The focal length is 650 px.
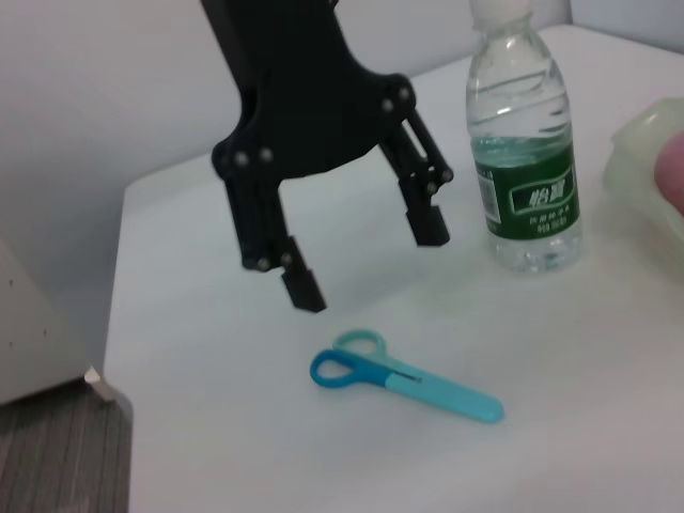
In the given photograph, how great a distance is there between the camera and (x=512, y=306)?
40.2 centimetres

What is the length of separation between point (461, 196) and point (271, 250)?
288mm

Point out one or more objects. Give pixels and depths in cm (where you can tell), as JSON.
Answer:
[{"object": "scissors", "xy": [404, 377], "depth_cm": 36.6}, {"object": "water bottle", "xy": [522, 160]}]

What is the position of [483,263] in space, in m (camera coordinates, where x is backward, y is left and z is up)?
(-0.449, -0.093, -0.004)

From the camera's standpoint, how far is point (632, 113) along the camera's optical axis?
1.879ft

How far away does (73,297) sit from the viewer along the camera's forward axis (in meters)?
0.841

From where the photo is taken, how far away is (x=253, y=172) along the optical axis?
10.45 inches

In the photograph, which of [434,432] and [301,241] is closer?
[434,432]

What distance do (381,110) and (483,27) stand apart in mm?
115

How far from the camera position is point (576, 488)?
11.34 inches

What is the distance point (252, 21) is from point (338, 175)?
15.56 inches

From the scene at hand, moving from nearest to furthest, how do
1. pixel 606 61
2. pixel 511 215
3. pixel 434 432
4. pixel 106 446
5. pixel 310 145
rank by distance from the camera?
pixel 310 145 → pixel 434 432 → pixel 511 215 → pixel 606 61 → pixel 106 446

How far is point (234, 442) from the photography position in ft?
1.213

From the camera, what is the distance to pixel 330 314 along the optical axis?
44.8 centimetres

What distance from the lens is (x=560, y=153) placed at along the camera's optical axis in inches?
14.92

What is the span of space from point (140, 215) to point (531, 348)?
0.473m

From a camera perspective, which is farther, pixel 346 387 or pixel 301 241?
pixel 301 241

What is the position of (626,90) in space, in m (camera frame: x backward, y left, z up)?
(-0.618, -0.262, 0.159)
